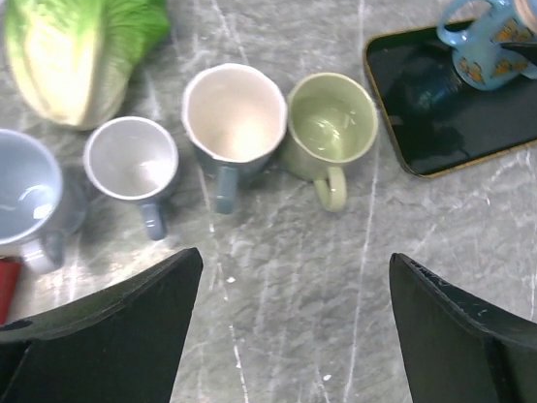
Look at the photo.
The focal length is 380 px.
From the tips of the fingers, how far is it to the pale green ceramic mug at (332, 112)?
Answer:
295 millimetres.
how far away is the handle at (332, 188) from the camera in this shot
Answer:
342 millimetres.
how far r the fingers from the black tray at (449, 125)
Answer:
399 millimetres.
How far do the arm's fingertips sit from the small grey mug at (130, 153)?
Answer:
271 millimetres.
Based on this wrist cam shot, is the pale blue mug at (521, 14) left of where the TCP is now? Return a boolean.
Answer:
False
what's the side-to-side gap from the fingers to the handle at (332, 188)
Answer:
Right: 25 millimetres.
What is the forward (approach-axis) distance from the jaw tips to the pale blue mug at (521, 14)?
Answer:
329 millimetres.
